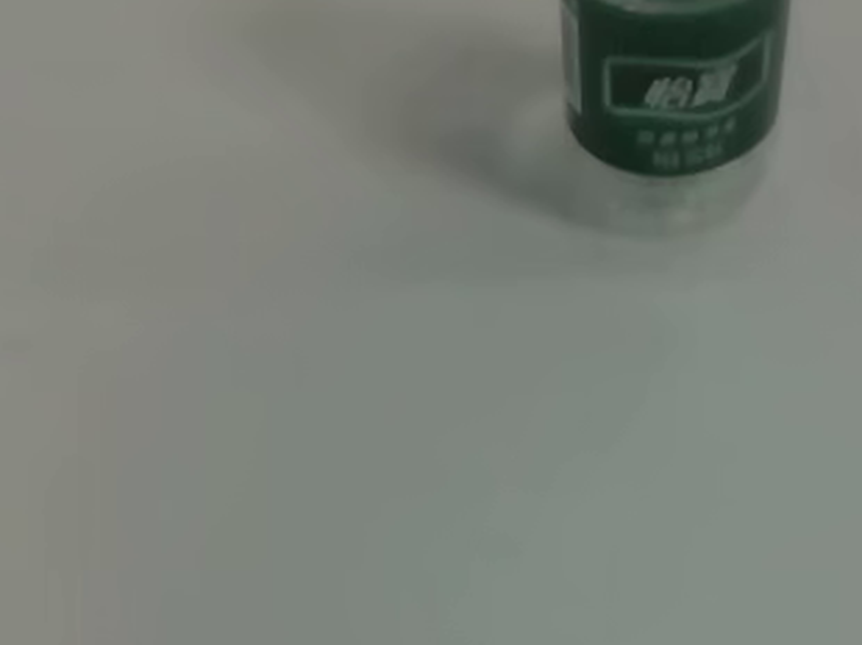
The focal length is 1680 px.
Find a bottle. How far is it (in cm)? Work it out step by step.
Position in the image: (677, 40)
Endpoints: (565, 45), (785, 45)
Apparent size = 785 − 565 = 220 px
Physical size ≈ 5.6 cm
Depth = focal length × physical size / apparent size = 1680 × 5.6 / 220 = 42.8 cm
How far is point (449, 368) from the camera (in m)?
0.441
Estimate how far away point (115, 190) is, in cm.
48.2
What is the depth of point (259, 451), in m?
0.423
